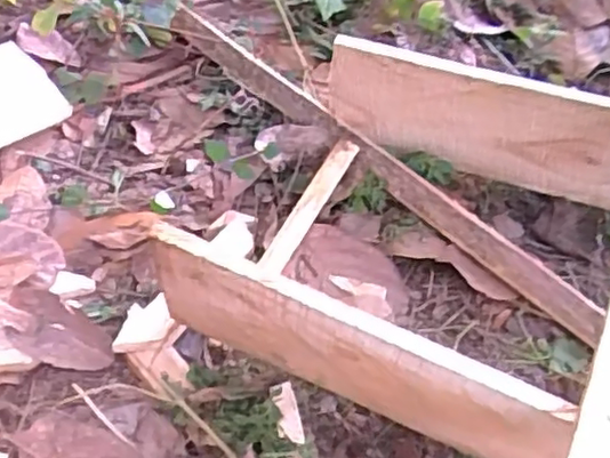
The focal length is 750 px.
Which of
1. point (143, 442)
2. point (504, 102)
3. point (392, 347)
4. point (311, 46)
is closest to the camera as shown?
point (392, 347)

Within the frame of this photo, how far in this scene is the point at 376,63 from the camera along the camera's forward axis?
2.160 ft

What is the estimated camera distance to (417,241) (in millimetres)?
659

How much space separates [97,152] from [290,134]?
18.9 cm

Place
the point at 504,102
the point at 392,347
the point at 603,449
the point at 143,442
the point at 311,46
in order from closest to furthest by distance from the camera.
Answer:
1. the point at 603,449
2. the point at 392,347
3. the point at 143,442
4. the point at 504,102
5. the point at 311,46

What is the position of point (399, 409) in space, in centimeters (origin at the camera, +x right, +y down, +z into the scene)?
(6.5, 12.5, 52.0)

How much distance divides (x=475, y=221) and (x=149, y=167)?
30.8 cm

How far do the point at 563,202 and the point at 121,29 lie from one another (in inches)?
18.58

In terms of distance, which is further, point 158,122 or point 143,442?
point 158,122

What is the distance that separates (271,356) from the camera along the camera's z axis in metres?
0.546

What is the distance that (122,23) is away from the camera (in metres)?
0.762

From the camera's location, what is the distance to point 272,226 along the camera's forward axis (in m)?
0.660

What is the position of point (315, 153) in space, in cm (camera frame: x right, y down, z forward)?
(1.0, -7.1, 70.5)

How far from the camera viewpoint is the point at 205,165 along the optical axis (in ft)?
2.317

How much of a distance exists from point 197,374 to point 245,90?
1.030 ft

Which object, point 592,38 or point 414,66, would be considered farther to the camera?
point 592,38

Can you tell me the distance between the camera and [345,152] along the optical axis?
0.693 metres

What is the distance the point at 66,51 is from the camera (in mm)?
804

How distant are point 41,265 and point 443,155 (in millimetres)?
377

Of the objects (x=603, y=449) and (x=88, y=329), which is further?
(x=88, y=329)

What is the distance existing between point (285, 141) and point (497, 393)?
36.1 centimetres

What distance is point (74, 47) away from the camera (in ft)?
2.760

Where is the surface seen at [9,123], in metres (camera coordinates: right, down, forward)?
(-0.288, -0.103, 0.731)
